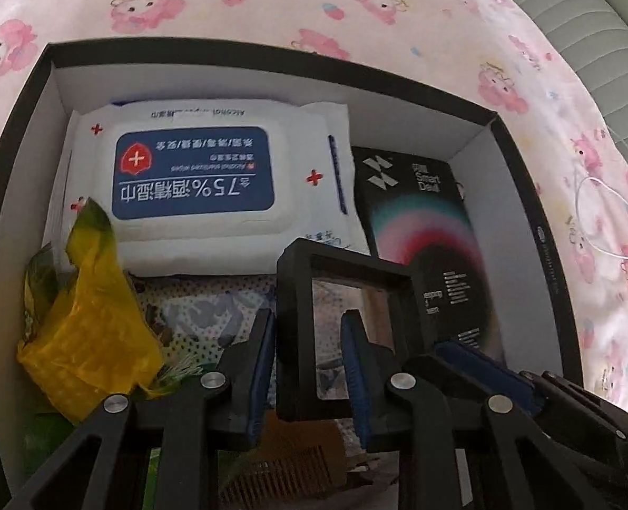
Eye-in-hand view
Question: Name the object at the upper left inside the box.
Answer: A pack of alcohol wipes

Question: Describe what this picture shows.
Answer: A black gripper holds a black rectangular frame over an open box containing a pack of alcohol wipes, a yellow crumpled wrapper, a brown comb and a black package, all on a pink cartoon-print cloth.

Question: How distant is the yellow crumpled wrapper at (87, 331) from the blue label at (198, 178)?
Answer: 0.081 m.

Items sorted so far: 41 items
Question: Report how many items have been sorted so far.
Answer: So far, 41 items have been sorted.

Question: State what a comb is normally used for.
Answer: Tidying or untangling hair

